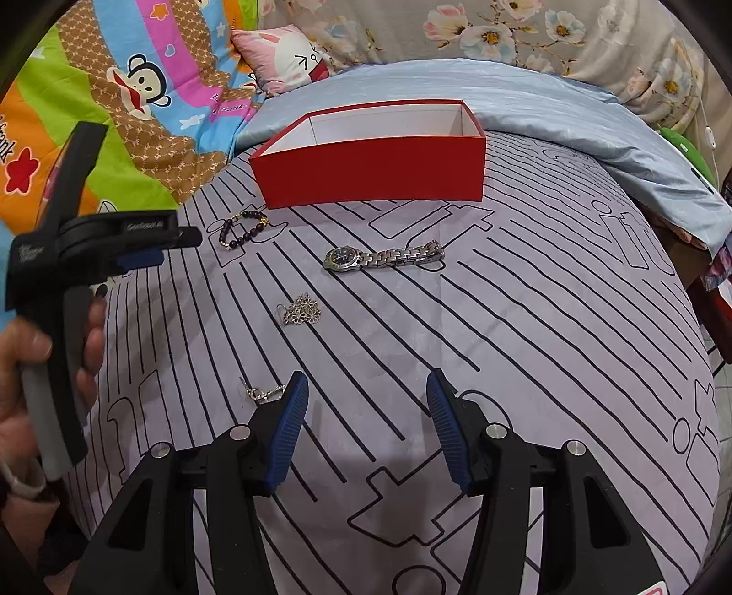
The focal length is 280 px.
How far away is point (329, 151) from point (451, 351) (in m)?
0.20

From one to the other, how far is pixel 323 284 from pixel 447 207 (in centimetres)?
13.3

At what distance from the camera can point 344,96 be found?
50.7 centimetres

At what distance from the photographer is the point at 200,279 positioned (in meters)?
0.24

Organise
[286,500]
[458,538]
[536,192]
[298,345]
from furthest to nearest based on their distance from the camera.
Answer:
[536,192] > [298,345] > [286,500] > [458,538]

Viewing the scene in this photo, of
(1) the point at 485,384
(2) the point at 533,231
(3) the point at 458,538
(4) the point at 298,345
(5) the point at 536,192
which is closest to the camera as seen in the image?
(3) the point at 458,538

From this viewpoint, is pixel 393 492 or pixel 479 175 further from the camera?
pixel 479 175

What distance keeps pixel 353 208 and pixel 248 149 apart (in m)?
0.39

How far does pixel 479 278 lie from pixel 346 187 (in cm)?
15.2

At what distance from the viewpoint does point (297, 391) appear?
10.6 centimetres

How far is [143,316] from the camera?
0.737 feet

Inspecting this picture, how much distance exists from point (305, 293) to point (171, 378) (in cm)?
12.6

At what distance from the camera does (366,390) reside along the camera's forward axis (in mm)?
152

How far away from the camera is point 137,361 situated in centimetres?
19.1

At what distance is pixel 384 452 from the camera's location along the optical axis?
12.9cm

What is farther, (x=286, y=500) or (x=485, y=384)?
(x=485, y=384)

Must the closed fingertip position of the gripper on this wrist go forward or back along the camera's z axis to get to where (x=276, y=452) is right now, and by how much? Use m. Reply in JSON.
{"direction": "back", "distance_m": 0.056}

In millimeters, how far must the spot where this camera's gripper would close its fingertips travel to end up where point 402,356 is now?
38

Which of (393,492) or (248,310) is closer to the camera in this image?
(393,492)

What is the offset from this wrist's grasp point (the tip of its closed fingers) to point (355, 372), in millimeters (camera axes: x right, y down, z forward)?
(-8, 0, 31)

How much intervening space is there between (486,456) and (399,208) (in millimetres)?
222

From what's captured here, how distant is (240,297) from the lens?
8.42 inches

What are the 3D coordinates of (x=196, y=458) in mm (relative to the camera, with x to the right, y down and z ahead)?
(-52, 46, 66)

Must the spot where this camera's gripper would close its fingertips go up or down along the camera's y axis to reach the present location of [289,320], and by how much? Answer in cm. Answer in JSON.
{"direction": "up", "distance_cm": 2.8}

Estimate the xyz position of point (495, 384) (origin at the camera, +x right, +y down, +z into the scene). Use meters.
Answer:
(0.070, 0.042, 0.140)

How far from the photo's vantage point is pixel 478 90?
1.525 ft

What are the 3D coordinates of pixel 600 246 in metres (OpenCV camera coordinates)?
(0.204, -0.054, 0.182)
